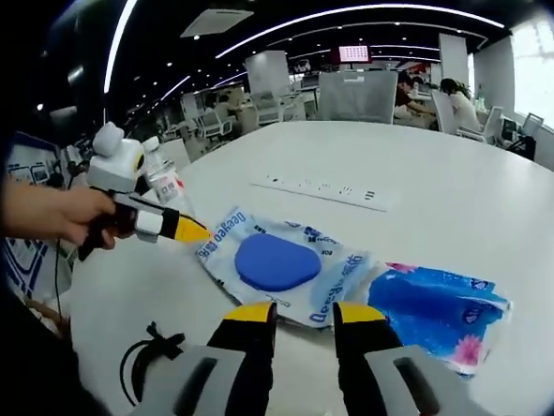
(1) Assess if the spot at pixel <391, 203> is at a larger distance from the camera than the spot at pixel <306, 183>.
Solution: no
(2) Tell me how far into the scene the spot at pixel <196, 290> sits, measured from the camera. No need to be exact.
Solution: 24 cm
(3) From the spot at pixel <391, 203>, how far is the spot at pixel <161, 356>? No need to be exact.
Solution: 41 cm
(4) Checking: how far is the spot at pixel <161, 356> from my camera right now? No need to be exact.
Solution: 16 cm
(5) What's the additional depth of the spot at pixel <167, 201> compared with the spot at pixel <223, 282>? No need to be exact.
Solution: 10 cm
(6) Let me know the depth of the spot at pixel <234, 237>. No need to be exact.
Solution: 30 cm
